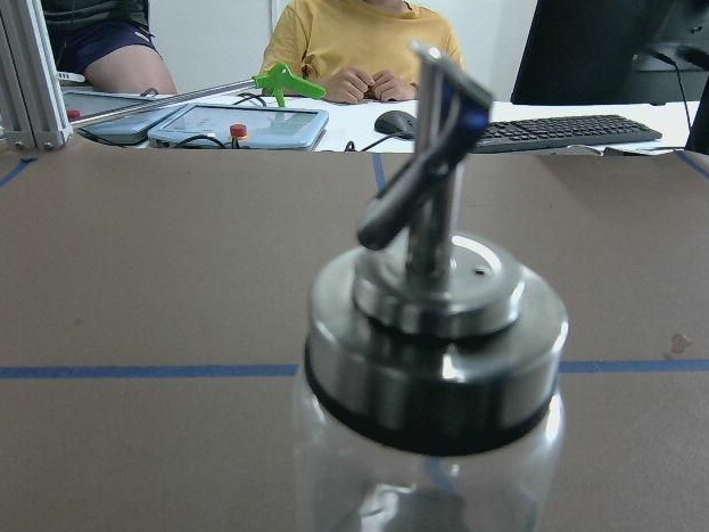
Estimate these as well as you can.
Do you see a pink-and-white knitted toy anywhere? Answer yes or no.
no

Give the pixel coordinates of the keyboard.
(562, 130)

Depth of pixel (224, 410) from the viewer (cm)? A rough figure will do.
29 cm

